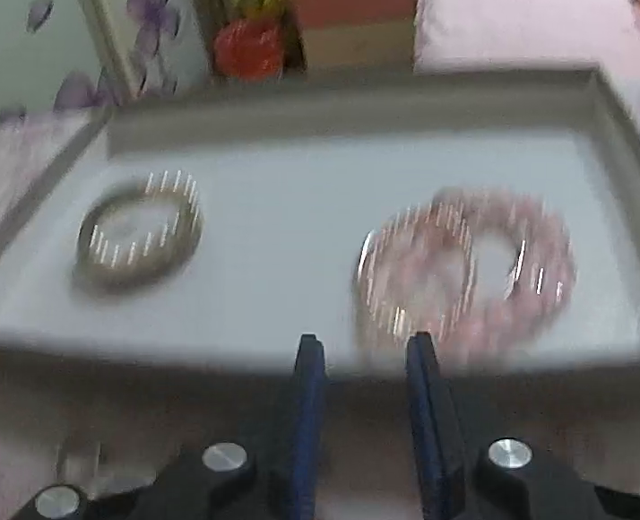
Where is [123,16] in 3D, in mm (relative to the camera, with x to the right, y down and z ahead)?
(-633, -748, 1535)

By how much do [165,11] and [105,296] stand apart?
5.987ft

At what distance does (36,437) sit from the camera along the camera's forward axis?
7.87 inches

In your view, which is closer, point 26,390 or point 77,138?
point 26,390

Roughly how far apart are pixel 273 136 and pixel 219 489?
0.279 meters

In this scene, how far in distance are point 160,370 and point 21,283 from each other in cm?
14.7

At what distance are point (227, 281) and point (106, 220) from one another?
92mm

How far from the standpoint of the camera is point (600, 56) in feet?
3.255

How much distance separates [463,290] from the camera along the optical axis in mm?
198

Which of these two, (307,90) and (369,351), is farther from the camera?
(307,90)

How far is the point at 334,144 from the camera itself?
316 mm

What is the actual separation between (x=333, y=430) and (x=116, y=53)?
1615 millimetres

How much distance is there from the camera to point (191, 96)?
0.342 metres

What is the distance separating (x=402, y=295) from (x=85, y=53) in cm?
151.1

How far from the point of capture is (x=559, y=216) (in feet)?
0.778

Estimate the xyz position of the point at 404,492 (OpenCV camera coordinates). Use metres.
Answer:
(0.025, 0.074, 0.162)

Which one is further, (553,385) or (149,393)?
(149,393)

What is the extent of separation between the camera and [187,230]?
26.8cm

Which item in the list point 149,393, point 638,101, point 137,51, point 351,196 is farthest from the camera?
point 137,51

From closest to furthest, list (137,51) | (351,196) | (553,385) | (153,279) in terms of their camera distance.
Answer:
1. (553,385)
2. (153,279)
3. (351,196)
4. (137,51)

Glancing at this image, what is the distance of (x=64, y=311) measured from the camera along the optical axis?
0.831ft

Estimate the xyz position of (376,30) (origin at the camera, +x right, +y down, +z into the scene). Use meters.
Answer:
(0.194, -0.810, 1.829)

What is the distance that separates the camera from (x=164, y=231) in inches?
10.88
